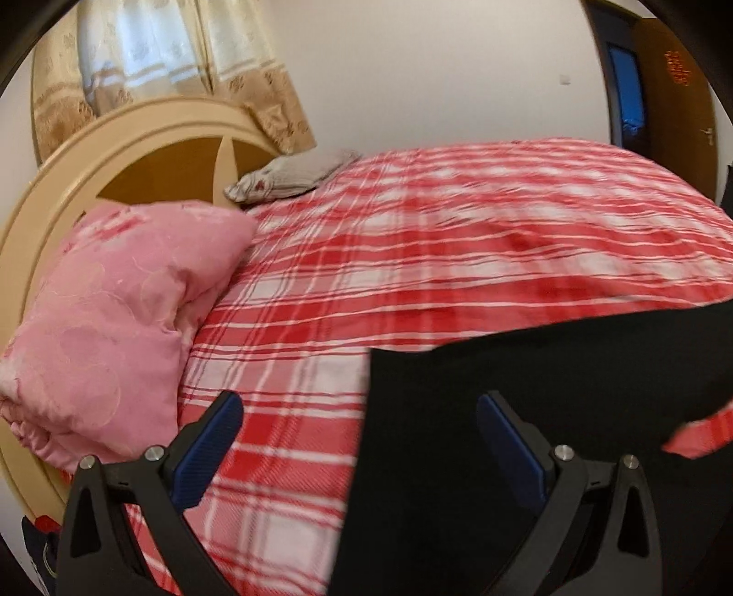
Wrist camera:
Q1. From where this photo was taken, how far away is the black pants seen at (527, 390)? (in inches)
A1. 7.0 in

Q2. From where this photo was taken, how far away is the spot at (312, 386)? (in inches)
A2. 9.7 in

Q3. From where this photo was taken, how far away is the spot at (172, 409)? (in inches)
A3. 8.7 in

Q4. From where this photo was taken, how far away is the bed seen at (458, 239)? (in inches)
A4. 14.9 in

